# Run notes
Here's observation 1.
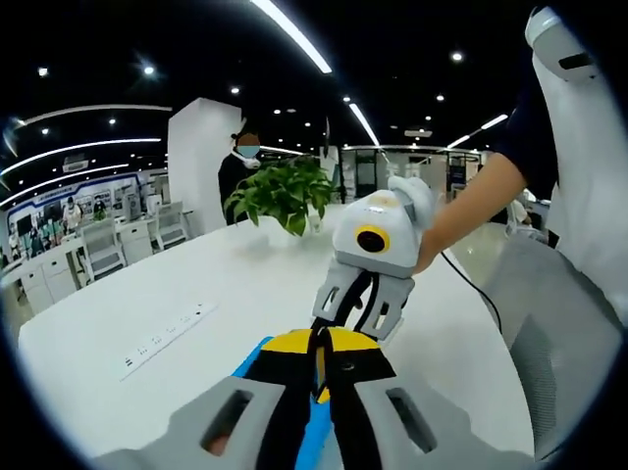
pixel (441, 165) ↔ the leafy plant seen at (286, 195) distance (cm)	597.5
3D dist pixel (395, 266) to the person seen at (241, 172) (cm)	156.9
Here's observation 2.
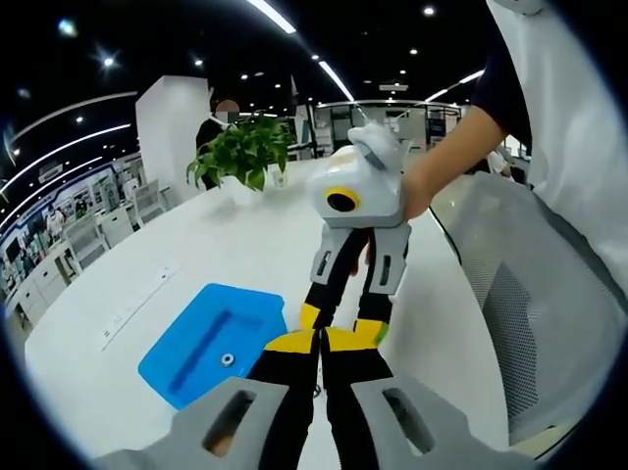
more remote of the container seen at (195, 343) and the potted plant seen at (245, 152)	potted plant
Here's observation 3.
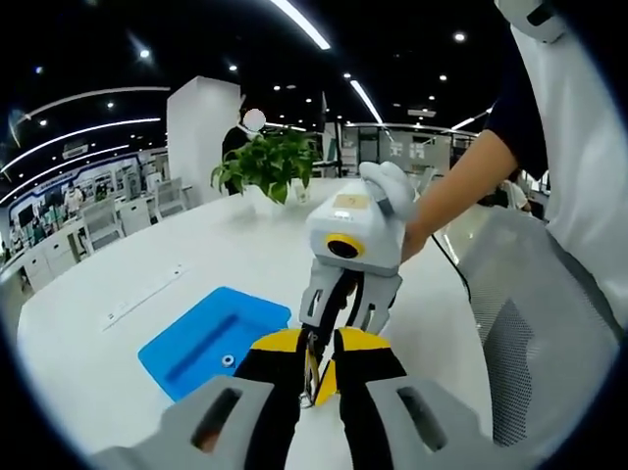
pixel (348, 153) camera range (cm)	554.4
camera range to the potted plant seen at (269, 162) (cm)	62.1
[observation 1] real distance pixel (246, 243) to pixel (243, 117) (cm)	366.2
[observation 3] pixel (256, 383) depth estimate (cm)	6.1
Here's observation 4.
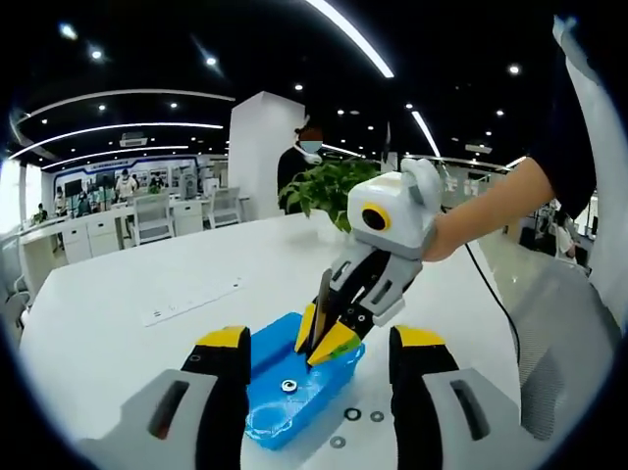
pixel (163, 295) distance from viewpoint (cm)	35.8
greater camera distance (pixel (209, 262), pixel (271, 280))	pixel (209, 262)
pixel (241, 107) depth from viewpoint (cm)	309.1
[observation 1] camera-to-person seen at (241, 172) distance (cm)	149.1
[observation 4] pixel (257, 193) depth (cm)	301.9
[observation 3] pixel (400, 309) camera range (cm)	28.7
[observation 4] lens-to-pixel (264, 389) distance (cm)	19.1
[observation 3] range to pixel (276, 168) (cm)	65.4
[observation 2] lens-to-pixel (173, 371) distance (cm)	16.0
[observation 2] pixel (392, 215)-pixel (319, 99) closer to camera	pixel (392, 215)
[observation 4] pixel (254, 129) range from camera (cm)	293.0
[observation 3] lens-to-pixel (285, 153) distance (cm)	64.3
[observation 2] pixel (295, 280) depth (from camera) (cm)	33.2
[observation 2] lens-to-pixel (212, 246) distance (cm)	46.6
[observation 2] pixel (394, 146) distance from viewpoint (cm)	14.4
